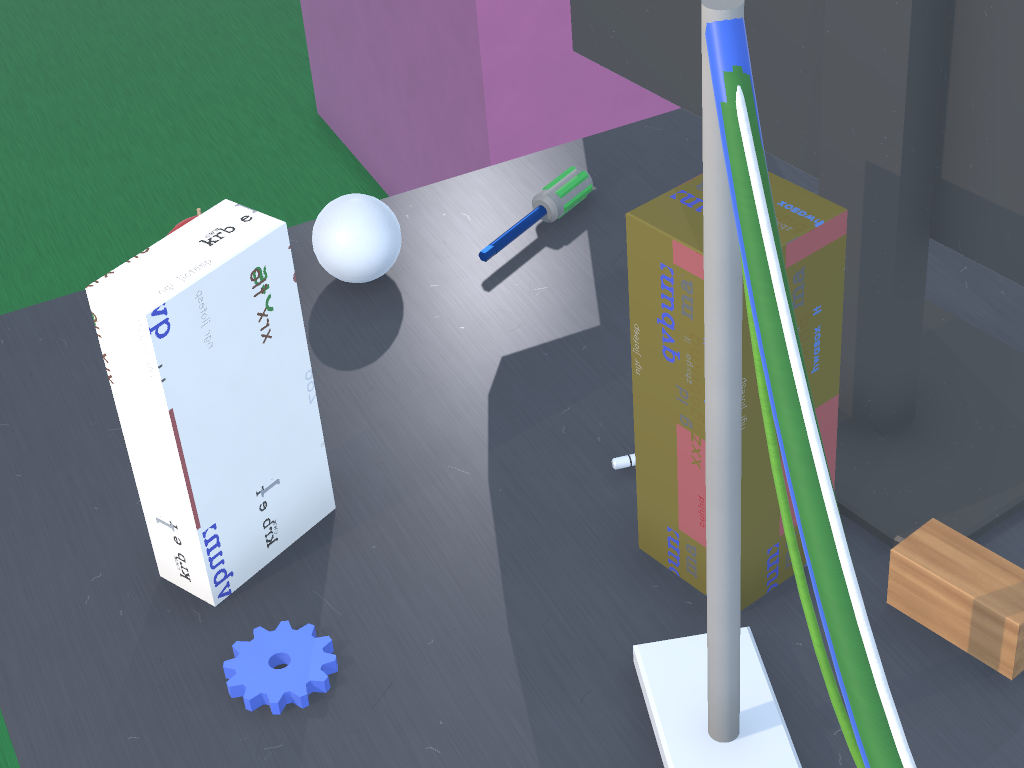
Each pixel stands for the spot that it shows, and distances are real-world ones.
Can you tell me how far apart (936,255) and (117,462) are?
519 millimetres

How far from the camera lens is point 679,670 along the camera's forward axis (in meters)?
0.843

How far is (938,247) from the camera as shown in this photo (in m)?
1.137

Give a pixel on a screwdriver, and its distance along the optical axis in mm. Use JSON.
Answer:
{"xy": [546, 206], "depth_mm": 1181}

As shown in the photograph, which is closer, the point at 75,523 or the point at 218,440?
the point at 218,440

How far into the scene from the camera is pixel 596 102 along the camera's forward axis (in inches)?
93.08

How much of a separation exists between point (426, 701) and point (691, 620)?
0.452 ft

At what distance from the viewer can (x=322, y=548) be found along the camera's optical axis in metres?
0.952

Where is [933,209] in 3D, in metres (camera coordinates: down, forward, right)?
(-0.088, 0.908, 0.213)

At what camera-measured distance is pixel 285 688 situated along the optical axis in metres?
0.861

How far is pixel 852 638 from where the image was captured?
546mm

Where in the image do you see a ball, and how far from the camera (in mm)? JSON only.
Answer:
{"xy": [356, 238], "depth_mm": 1114}

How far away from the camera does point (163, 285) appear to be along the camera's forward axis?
0.828 metres

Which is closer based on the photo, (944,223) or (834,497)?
(834,497)

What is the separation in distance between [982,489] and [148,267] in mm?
440

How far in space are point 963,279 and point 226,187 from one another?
1.945 m

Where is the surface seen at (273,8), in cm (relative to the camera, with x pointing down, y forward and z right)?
(-71.4, 341.4, -45.4)

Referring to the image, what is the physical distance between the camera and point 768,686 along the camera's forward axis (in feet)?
2.726
